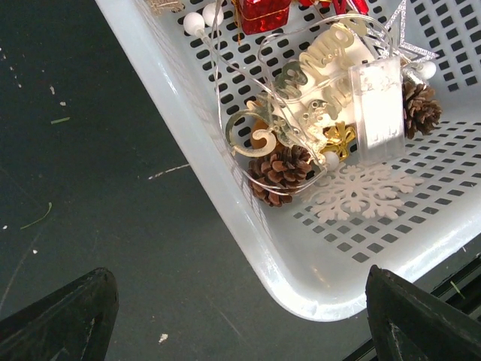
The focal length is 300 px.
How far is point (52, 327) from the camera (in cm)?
6.4
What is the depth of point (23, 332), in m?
0.057
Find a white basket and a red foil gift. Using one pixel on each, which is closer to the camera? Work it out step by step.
White basket: at (311, 265), depth ≈ 16.2 cm
Red foil gift: at (259, 15), depth ≈ 20.4 cm
Comparison: 16.2 < 20.4
Closer to the camera: white basket
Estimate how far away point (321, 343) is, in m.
0.258
